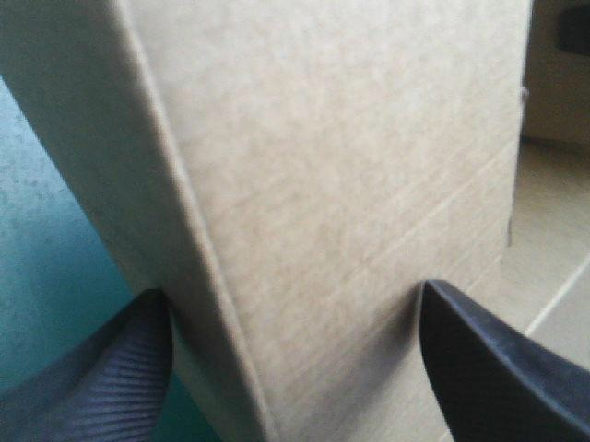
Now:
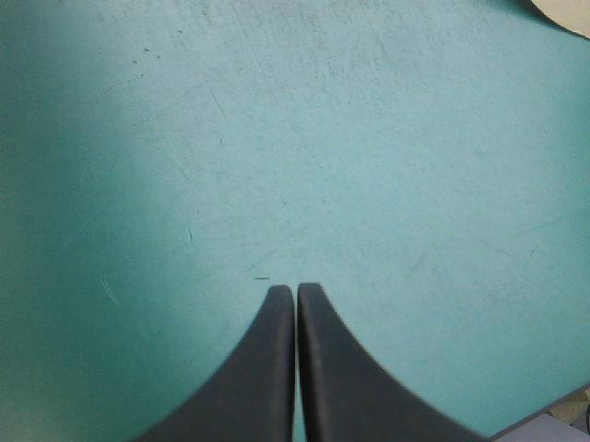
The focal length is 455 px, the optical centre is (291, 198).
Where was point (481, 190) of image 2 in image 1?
out of view
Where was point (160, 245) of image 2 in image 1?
out of view
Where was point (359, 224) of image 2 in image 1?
out of view
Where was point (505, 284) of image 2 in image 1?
out of view
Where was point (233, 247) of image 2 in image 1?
out of view
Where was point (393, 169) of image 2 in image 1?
out of view
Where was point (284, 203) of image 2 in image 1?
out of view
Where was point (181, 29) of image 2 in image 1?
out of view
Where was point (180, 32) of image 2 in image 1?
out of view
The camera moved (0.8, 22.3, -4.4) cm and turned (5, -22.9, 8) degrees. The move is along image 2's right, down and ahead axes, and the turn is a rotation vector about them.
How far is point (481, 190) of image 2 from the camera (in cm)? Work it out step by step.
Match in image 1: out of view, so can't triangulate
Depth ≈ 32.4 cm
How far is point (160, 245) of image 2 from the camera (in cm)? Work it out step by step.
Match in image 1: out of view, so can't triangulate
Depth ≈ 28.1 cm
